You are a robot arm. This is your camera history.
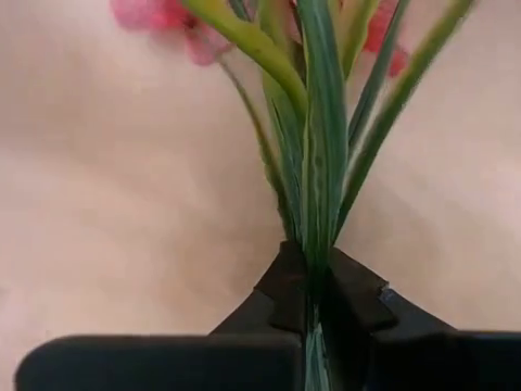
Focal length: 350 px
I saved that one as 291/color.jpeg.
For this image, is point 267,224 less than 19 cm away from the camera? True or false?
true
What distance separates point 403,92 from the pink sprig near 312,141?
approx. 3.4 cm
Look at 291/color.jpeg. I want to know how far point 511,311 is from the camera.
approx. 10.8 cm
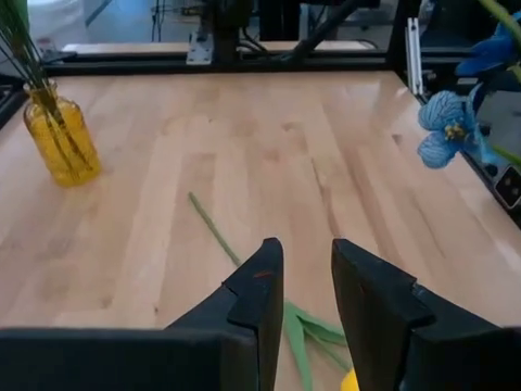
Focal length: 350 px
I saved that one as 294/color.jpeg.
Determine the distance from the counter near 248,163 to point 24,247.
approx. 29.1 cm
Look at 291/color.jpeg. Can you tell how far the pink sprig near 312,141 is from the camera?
approx. 10.5 cm
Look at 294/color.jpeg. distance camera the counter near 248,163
approx. 51.2 cm
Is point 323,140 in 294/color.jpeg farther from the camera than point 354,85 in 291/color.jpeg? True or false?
true
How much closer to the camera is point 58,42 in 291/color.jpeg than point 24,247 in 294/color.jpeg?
27.5 cm
